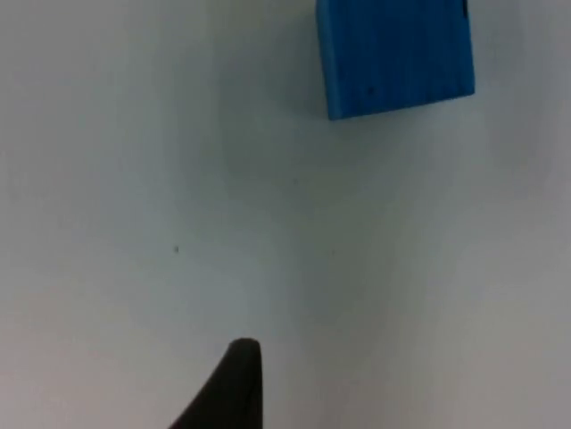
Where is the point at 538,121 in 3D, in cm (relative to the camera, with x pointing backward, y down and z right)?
(-24.5, -4.9, 11.3)

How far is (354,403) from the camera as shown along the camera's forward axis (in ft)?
0.867

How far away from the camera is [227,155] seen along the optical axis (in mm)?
249

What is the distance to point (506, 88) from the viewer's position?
244 mm

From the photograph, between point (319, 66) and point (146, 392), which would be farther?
point (146, 392)

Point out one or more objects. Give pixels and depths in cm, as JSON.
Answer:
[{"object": "blue block", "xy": [393, 56], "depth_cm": 19.4}]

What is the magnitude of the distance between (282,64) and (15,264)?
0.155 metres

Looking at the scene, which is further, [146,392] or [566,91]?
[146,392]

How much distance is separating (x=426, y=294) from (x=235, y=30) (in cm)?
14.9

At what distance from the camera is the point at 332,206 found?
252 mm

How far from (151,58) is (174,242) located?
0.274 feet

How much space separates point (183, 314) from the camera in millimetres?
259

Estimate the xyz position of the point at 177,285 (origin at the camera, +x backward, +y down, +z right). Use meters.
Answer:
(-0.257, 0.026, -0.051)

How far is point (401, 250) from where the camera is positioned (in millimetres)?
254

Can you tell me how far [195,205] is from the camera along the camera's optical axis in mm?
252

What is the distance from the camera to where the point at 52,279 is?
0.846ft

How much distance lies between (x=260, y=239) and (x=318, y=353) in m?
0.062
